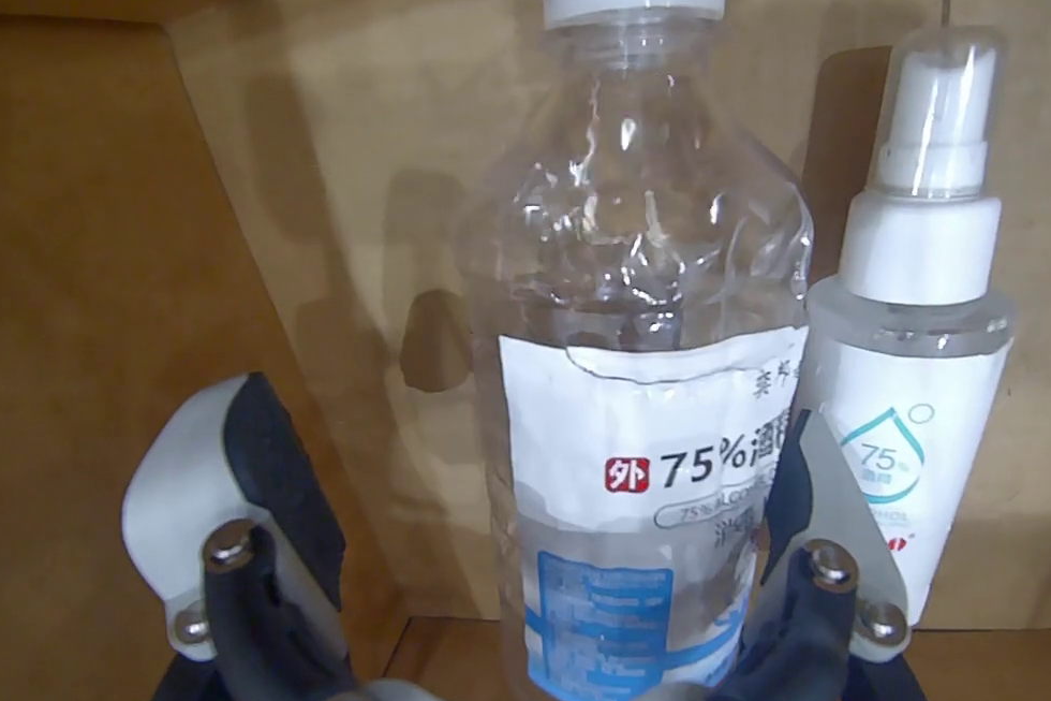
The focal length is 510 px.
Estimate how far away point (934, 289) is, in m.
0.092
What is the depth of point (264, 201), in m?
0.141
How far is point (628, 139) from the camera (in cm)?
7.8
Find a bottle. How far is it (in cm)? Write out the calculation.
Pixel: (633, 249)
Edge pixels: (466, 297), (807, 258)
Apparent size = sqrt((807 - 466)^2 + (297 - 258)^2) = 343 px
Physical size ≈ 5.6 cm
Depth = focal length * physical size / apparent size = 510 * 5.6 / 343 = 8.3 cm
